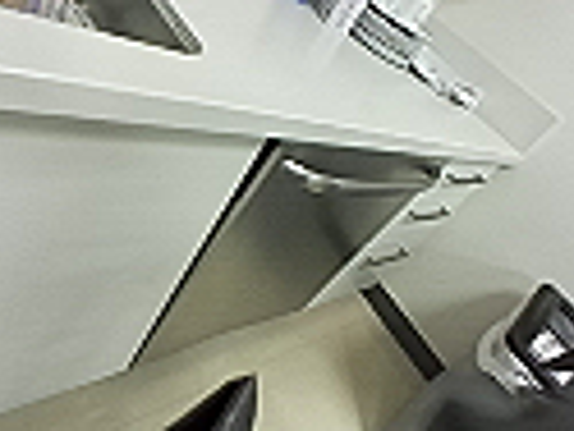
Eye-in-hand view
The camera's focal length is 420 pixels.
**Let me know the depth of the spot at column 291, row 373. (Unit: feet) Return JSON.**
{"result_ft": 4.6}

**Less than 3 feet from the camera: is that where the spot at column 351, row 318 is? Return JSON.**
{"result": false}

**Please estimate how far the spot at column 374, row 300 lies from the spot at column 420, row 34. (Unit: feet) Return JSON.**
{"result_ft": 3.7}

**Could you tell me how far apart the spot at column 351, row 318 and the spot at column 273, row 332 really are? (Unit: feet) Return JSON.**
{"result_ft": 1.4}

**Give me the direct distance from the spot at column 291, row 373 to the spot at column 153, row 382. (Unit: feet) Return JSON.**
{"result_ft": 1.5}

